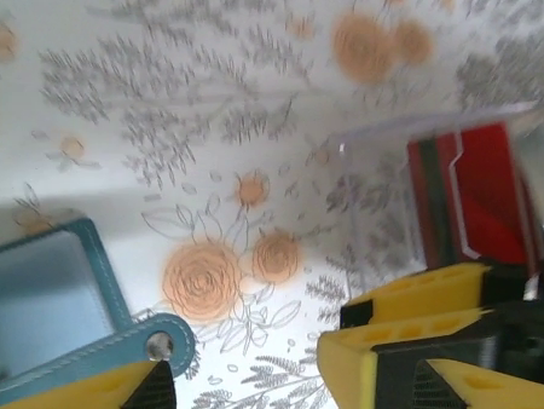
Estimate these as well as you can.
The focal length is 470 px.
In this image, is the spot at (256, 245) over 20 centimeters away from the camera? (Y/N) Y.
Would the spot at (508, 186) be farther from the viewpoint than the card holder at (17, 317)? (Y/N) Y.
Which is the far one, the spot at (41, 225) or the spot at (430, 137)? The spot at (430, 137).
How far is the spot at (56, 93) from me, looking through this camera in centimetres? About 22.3 centimeters.
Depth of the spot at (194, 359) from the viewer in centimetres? About 23.2 centimeters.
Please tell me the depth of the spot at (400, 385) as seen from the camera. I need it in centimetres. About 14.2 centimeters.
